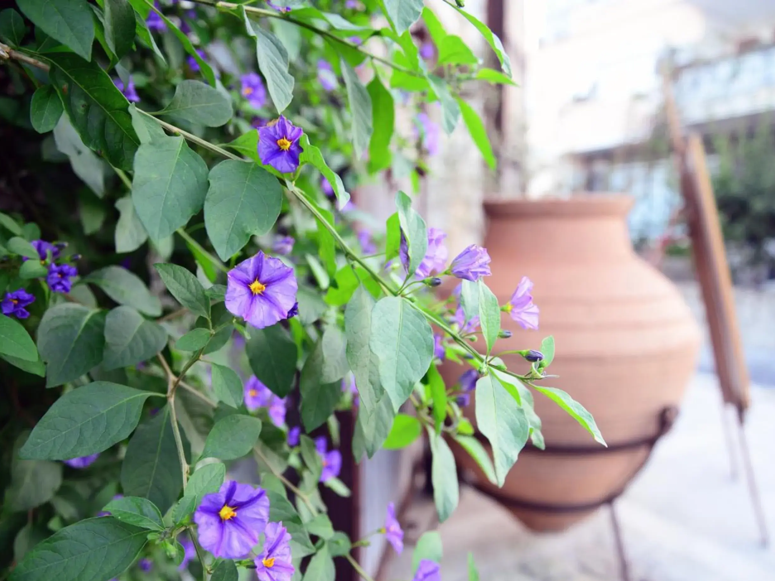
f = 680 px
Please verify whether the lens is less than 20 centimeters from the green leaf at (367, 373).
Answer:
Nope
I need to know which is nearer the camera, pixel (7, 281) or pixel (240, 533).
Answer:
pixel (240, 533)
Judge whether pixel (255, 221) lies more than 13 centimeters away from the camera.
Answer:
Yep
Could you work out the distance between pixel (67, 93) and the purple flower at (232, 519), in centimetres? Digits only.
Answer:
18.1
Check: pixel (67, 93) nearer than 16 centimeters to camera?
Answer:
Nope
What distance separates the purple flower at (232, 519) from the camera, in centimetres? Digits only.
Answer:
25.0
